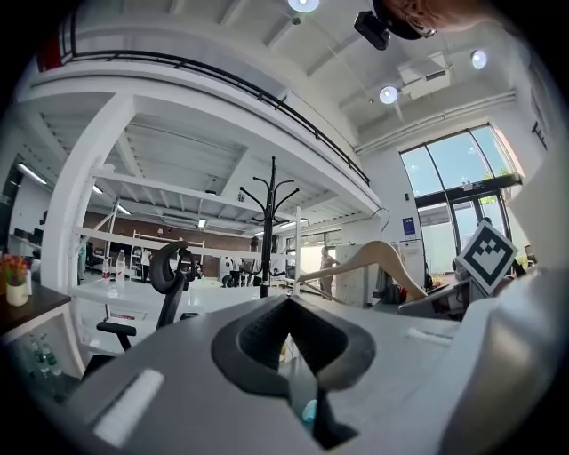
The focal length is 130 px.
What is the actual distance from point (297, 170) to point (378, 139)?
11.042 feet

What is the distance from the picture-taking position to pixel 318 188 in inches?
107.46

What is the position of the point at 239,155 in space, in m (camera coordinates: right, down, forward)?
(-0.679, -1.059, 1.780)

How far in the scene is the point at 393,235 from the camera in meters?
3.00

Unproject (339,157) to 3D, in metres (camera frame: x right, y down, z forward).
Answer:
(1.225, -1.589, 2.762)

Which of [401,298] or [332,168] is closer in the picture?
[332,168]

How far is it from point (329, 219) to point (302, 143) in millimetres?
3423

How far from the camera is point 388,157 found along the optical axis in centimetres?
324.6

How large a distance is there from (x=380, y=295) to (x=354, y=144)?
178.65 inches

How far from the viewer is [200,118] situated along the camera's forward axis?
3.072 ft

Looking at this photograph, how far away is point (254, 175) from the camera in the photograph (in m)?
2.33

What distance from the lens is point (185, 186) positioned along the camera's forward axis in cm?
249.9

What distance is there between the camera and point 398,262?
0.19 m

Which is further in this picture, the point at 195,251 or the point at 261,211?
the point at 261,211

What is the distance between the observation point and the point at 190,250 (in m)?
0.78

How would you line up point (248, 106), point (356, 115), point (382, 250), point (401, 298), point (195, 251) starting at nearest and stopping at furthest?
point (382, 250) → point (195, 251) → point (248, 106) → point (401, 298) → point (356, 115)

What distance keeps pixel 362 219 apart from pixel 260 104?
12.424 feet

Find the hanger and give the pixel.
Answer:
(372, 258)

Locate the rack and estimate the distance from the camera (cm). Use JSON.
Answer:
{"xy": [268, 231], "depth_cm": 76.1}
